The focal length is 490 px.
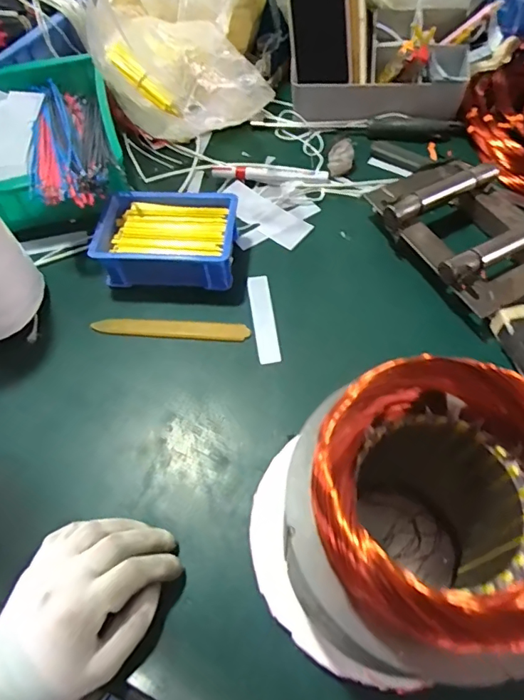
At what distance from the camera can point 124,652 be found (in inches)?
13.50

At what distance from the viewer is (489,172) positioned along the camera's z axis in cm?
55.6

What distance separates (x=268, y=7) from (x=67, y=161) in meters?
0.376

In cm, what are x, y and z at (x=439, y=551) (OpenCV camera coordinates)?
(12.8, 14.5, 35.6)

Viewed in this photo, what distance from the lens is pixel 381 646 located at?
22.7cm

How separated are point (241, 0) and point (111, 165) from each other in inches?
11.79

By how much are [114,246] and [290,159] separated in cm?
26.8

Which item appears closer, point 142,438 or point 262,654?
point 262,654

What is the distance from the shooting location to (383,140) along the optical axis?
65.0 centimetres

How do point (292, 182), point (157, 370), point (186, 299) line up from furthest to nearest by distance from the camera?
point (292, 182) > point (186, 299) > point (157, 370)

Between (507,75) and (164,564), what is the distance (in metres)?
0.725

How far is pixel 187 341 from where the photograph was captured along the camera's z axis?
1.677 feet

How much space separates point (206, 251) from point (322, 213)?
6.61 inches

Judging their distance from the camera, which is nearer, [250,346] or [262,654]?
[262,654]

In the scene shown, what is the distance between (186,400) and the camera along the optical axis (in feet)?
1.562

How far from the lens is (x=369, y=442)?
0.275m

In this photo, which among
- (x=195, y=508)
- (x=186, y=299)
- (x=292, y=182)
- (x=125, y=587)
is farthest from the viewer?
(x=292, y=182)

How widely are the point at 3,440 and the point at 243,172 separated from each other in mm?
408

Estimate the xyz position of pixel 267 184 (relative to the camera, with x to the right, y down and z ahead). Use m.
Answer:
(0.007, -0.208, 0.621)

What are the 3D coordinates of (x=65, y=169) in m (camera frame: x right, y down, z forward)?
(-0.210, -0.192, 0.525)

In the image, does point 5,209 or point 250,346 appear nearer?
point 250,346

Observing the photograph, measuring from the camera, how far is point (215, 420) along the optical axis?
0.467m

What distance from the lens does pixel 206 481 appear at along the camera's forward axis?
0.433 m
